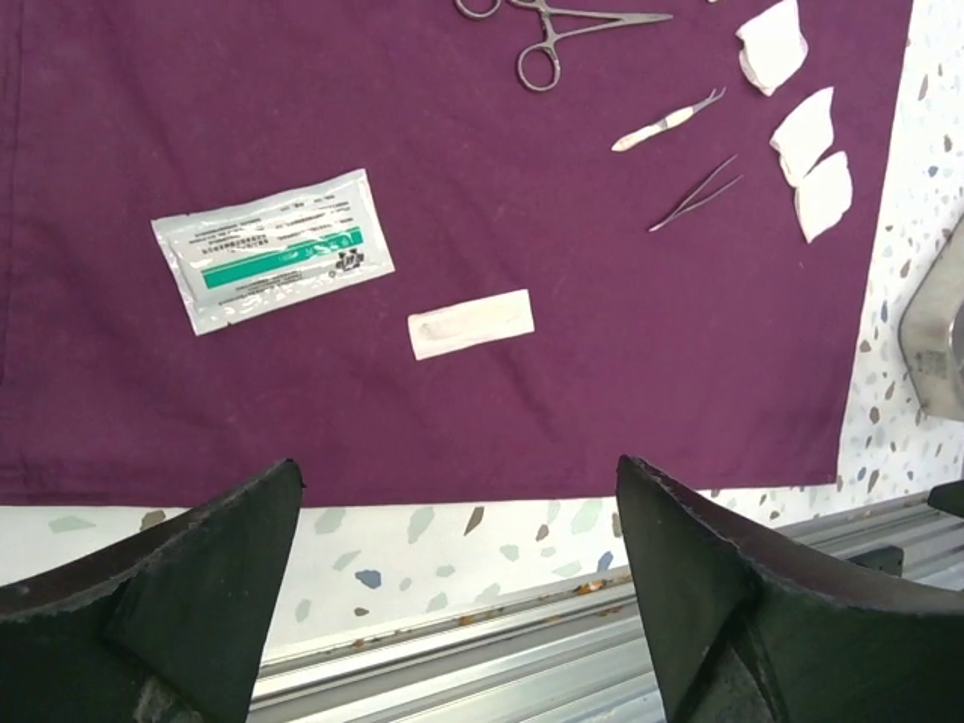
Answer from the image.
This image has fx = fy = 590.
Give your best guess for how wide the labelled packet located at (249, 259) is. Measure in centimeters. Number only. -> 4.5
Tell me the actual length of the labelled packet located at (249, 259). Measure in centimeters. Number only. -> 9.0
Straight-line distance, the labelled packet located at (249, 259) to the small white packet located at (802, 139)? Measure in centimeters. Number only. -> 41.2
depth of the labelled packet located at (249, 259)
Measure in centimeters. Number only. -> 24.6
